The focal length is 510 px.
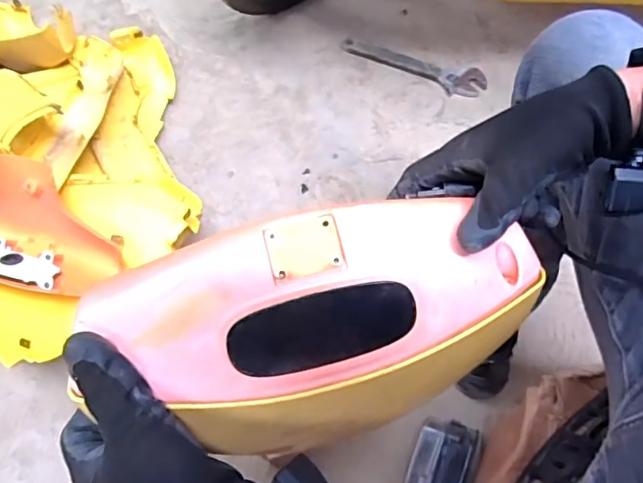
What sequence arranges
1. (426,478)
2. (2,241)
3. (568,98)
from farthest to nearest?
1. (2,241)
2. (426,478)
3. (568,98)

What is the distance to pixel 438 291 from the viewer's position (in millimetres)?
329

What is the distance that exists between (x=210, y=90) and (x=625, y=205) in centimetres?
86.0

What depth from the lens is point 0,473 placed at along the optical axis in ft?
2.43

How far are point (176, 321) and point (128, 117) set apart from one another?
77.8 cm

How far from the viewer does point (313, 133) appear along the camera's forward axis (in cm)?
98.7

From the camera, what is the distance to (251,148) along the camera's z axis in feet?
3.20

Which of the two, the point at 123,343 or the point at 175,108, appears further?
the point at 175,108

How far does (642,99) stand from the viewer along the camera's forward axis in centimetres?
32.1

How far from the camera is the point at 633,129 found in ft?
1.08

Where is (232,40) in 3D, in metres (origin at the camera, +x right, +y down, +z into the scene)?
(-0.189, -0.430, 1.093)

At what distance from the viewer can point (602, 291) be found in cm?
45.4

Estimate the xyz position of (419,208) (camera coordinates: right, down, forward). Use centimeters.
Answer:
(6.5, -2.2, 34.0)

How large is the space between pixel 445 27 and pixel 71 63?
0.77 meters

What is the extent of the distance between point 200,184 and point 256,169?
0.344ft

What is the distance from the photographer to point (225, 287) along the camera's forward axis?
31.2 centimetres

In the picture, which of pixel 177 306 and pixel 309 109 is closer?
pixel 177 306

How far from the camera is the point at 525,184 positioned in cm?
32.3

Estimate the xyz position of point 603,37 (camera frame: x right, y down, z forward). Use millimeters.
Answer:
(245, -177, 444)

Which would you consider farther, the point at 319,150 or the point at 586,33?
the point at 319,150

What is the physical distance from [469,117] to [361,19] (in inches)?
13.49

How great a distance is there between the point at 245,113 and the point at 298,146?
13.3 cm

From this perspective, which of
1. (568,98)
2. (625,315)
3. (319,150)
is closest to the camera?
(568,98)
